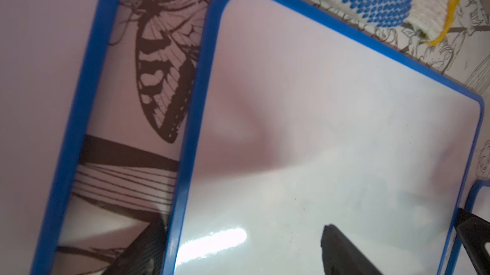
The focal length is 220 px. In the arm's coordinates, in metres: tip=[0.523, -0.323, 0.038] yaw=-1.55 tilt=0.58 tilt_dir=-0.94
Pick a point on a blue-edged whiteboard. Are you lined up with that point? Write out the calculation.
Blue-edged whiteboard: pixel (330, 133)
Where the gripper would land: (231, 218)
Offset right in the image ≈ 0.062 m
Offset up in the image ≈ 0.035 m
Image right, in the arm's axes = (cos(yaw), sin(yaw)) = (cos(-1.55), sin(-1.55)) = (0.021, -1.000)
Image up, in the arm's axes = (-sin(yaw), cos(yaw)) = (1.000, 0.021)
Move = offset right * image right + offset up * image up = 0.062 * (0.021, -1.000) + 0.035 * (1.000, 0.021) = (0.036, -0.061) m
Target = tip + move = (0.523, -0.323) + (0.036, -0.061) = (0.559, -0.384) m
Length of the move = sqrt(0.036^2 + (-0.061)^2) = 0.071 m
Lined up (within 0.02 m)? 0.071 >= 0.02, so no
